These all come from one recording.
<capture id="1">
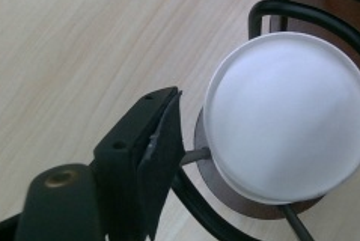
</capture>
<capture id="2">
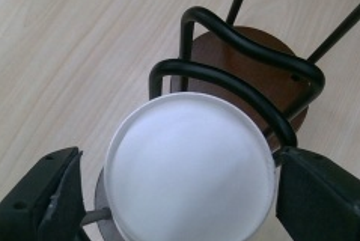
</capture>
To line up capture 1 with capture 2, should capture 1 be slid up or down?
down
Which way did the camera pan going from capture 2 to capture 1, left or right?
left
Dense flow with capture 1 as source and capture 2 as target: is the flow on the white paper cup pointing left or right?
left
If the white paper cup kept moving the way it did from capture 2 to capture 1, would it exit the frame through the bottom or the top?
the top
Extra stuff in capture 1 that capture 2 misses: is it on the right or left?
left
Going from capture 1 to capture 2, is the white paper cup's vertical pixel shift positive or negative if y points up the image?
negative
